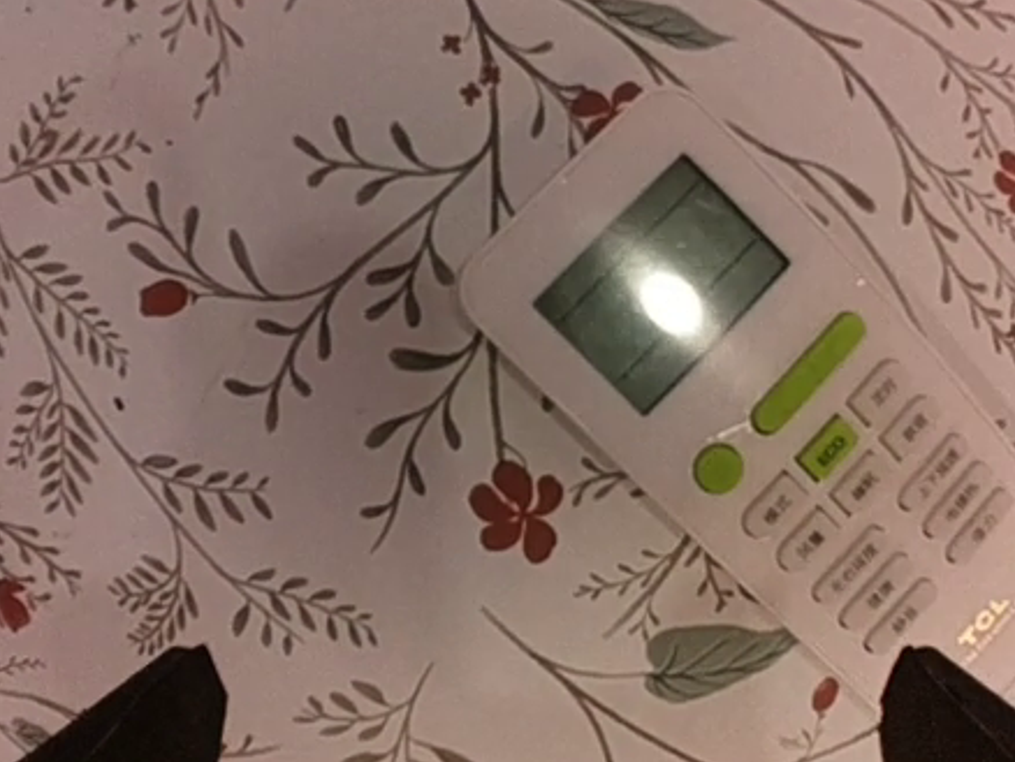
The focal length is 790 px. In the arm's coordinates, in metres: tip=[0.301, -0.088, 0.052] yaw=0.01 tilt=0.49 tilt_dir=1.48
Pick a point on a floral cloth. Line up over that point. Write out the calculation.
Floral cloth: at (202, 47)
Going straight down, the gripper lands at: (537, 593)
Gap right in the picture: about -0.069 m
Gap up in the picture: about 0.107 m
Picture right, in the arm's axes = (cos(yaw), sin(yaw)) = (cos(0.01), sin(0.01)) = (1.000, 0.010)
Picture up, in the arm's axes = (-sin(yaw), cos(yaw)) = (-0.010, 1.000)
Move = gap right * picture right + gap up * picture up = -0.069 * (1.000, 0.010) + 0.107 * (-0.010, 1.000) = (-0.070, 0.106) m
New position = tip + move = (0.301, -0.088) + (-0.070, 0.106) = (0.231, 0.018) m
Length of the move = sqrt((-0.070)^2 + 0.106^2) = 0.127 m
Already lined up (within 0.02 m)? 0.127 >= 0.02, so no
